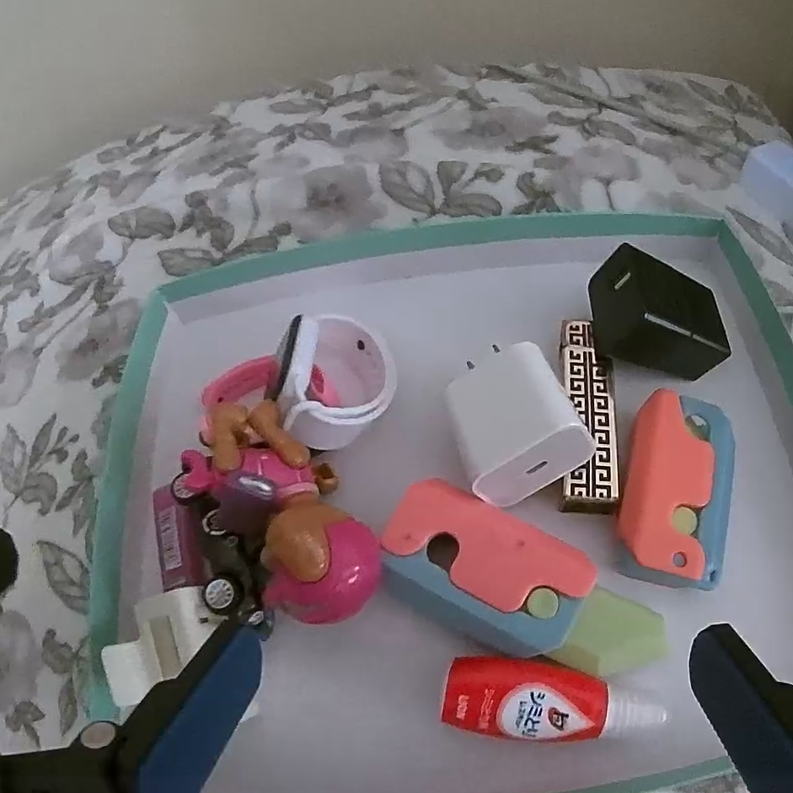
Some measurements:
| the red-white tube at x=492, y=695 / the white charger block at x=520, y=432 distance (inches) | 3.3 |
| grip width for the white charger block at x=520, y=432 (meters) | 0.040 |
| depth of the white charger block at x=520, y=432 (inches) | 6.5 |
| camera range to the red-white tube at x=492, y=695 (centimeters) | 14.9 |
